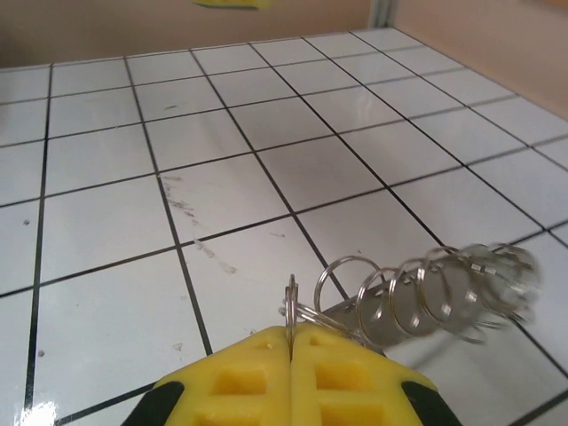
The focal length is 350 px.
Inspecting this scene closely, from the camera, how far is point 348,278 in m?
0.263

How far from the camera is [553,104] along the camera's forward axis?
48.1cm

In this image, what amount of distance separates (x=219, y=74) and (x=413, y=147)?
0.952ft

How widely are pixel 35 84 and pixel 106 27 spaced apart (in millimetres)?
169

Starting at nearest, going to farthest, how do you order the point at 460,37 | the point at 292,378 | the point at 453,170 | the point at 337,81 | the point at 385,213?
the point at 292,378, the point at 385,213, the point at 453,170, the point at 337,81, the point at 460,37

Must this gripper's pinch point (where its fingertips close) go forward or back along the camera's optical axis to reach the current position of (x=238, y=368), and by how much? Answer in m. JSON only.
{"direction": "back", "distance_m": 0.023}

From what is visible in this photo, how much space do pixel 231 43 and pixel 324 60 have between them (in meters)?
0.209

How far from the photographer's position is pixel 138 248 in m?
0.273

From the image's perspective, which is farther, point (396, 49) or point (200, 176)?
point (396, 49)

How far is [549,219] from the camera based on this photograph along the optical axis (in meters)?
0.316

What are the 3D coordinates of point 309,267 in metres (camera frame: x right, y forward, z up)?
(0.019, 0.268, -0.039)

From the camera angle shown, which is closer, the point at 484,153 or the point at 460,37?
the point at 484,153

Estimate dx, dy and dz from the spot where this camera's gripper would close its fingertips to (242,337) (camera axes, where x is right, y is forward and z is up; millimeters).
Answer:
(-28, 132, -43)

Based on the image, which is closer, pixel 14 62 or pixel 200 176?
pixel 200 176

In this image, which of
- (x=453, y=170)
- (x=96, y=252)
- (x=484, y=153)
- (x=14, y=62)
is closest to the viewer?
(x=96, y=252)

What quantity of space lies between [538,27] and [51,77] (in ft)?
2.238

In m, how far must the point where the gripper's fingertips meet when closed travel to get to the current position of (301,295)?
0.158

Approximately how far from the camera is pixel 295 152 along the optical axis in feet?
1.225

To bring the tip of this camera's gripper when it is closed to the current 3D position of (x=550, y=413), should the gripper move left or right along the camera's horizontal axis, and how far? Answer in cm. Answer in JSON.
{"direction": "right", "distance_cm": 15.2}

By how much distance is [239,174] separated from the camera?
34.4cm

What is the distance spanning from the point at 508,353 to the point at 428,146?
0.237m

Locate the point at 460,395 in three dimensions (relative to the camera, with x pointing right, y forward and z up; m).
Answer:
(0.105, 0.206, -0.106)

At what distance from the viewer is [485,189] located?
342mm

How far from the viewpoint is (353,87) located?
49.0cm

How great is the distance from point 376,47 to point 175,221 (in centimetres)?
50.0

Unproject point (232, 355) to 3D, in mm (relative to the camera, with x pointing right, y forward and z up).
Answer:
(-11, 74, -29)

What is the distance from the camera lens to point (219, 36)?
0.638 m
